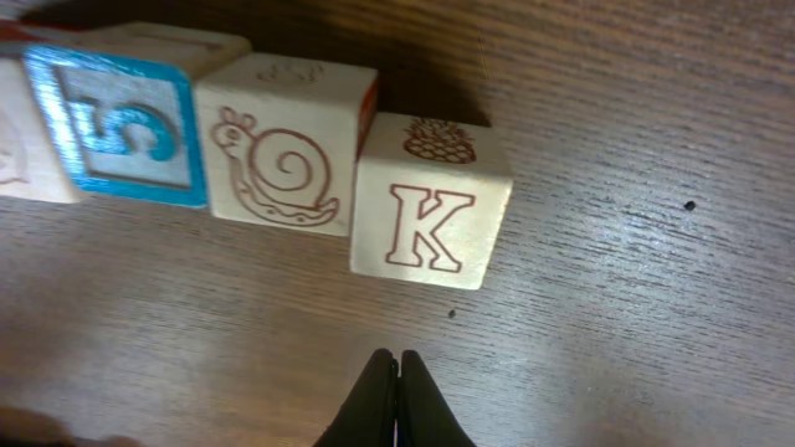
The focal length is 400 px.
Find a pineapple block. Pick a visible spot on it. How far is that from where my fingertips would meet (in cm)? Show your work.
Where the fingertips would meet: pixel (393, 370), depth ≈ 9.5 cm
Pineapple block: pixel (435, 184), depth ≈ 8.1 cm
Forward = object depth - fingertip depth = 8.1 - 9.5 = -1.4 cm
Right of the fingertips ≈ 0.8 cm
Down from the fingertips ≈ -4.2 cm
Straight-line distance = √(forward² + right² + down²) = √((-1.4)² + 0.8² + (-4.2)²) = 4.5 cm
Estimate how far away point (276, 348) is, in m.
0.160
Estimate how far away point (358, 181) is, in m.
0.082
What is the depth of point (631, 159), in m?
0.106
